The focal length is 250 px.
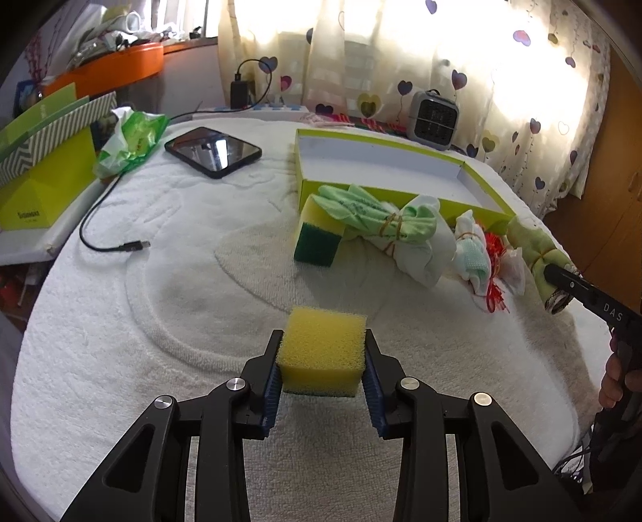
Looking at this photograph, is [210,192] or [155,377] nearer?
[155,377]

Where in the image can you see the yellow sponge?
(323, 355)

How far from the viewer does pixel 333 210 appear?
15.8 centimetres

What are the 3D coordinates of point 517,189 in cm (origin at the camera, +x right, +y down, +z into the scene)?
(81.4, -34.6, 74.1)

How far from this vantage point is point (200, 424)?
61 millimetres

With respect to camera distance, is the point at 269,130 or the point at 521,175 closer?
the point at 269,130

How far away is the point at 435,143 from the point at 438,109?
8.3cm

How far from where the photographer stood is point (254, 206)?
218mm

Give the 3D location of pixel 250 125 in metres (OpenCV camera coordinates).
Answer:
(-0.124, -0.262, 0.372)

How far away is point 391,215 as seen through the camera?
6.42 inches

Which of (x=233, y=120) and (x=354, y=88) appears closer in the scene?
(x=233, y=120)

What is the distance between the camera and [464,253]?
16.9 centimetres

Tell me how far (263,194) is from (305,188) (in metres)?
0.059

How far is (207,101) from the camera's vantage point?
0.459 meters

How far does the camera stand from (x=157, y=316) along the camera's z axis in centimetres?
13.3

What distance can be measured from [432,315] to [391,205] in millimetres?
97

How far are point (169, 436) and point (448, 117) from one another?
0.635m

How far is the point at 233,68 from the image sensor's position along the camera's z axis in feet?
1.318
